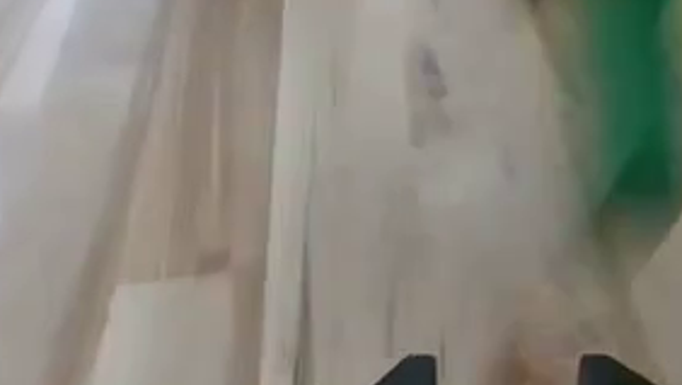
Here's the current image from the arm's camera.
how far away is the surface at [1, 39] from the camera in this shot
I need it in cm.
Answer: Maybe 33.3 cm.
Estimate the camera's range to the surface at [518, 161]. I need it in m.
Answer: About 0.229 m.
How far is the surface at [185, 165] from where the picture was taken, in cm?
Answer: Its depth is about 25.7 cm.
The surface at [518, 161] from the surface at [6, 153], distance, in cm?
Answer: I get 17.2 cm.
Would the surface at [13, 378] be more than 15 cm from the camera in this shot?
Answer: yes
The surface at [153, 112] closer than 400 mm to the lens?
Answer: yes
